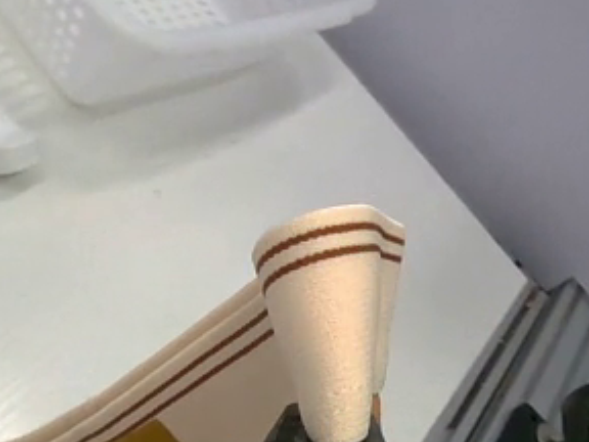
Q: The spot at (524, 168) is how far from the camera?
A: 74.7 cm.
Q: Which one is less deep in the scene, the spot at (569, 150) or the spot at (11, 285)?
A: The spot at (11, 285).
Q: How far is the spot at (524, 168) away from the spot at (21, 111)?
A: 45.2 cm.
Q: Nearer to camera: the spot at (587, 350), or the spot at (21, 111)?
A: The spot at (21, 111).
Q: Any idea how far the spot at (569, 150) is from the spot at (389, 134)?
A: 16.4 cm.
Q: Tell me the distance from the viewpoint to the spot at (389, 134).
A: 72.4 cm.
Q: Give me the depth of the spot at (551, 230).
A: 75.5 cm.
